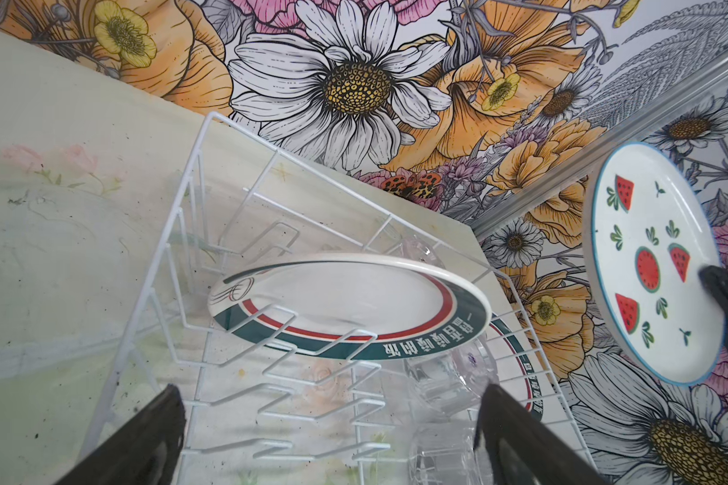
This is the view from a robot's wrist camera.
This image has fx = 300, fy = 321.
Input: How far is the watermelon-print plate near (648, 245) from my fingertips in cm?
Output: 36.0
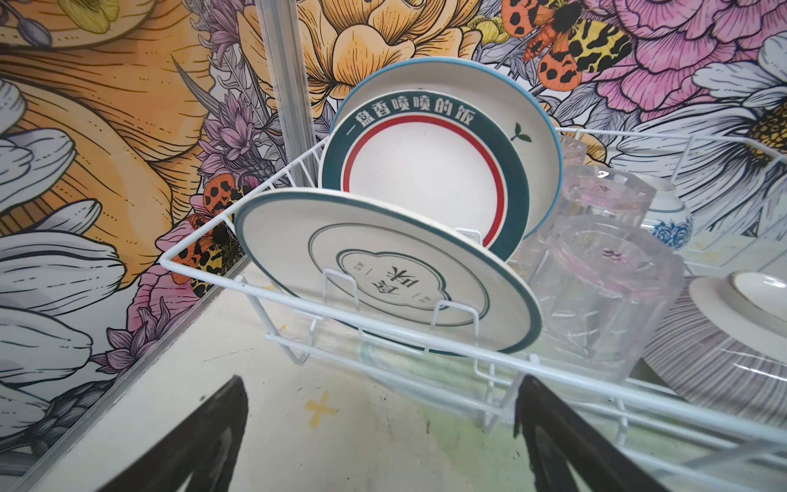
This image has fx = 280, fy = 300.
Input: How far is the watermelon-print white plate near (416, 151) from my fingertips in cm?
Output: 17.3
